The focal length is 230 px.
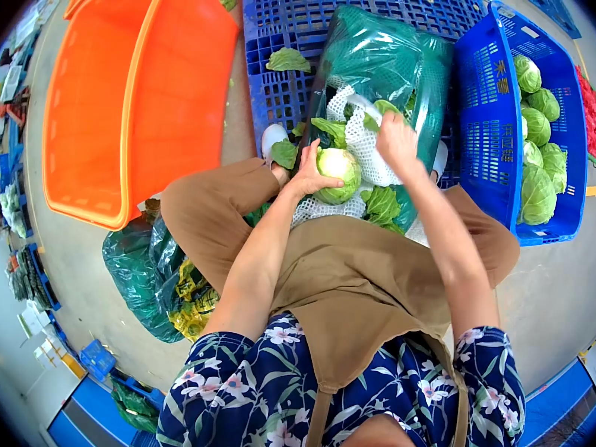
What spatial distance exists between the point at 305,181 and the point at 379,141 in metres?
0.174

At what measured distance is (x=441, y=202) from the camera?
1.012 feet

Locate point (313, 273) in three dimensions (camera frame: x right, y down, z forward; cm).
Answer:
(3.0, 9.5, 43.4)

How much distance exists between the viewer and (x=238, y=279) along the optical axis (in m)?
0.318

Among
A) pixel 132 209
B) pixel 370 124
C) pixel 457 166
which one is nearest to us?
pixel 132 209

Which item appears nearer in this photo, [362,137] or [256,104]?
[362,137]

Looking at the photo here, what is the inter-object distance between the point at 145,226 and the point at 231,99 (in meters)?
0.624

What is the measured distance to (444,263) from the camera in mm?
304

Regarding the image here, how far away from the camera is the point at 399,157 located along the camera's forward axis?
0.357 m

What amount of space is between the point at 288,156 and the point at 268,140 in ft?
0.289

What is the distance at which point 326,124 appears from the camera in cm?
52.6

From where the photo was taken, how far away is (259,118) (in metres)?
0.722

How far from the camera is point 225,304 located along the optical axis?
10.72 inches

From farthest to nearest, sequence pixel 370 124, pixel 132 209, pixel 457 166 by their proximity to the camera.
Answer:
pixel 457 166 → pixel 370 124 → pixel 132 209

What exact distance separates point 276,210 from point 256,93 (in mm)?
511

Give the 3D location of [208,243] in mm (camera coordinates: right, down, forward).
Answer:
(-157, 35, 381)

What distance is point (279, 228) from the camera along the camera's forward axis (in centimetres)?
40.5

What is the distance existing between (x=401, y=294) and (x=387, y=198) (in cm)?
29.2

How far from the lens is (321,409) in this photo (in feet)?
0.462

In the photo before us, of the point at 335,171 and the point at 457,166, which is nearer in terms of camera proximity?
the point at 335,171

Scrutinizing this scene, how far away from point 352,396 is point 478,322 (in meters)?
0.188

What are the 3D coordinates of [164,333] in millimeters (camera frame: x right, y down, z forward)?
(-495, 404, 669)
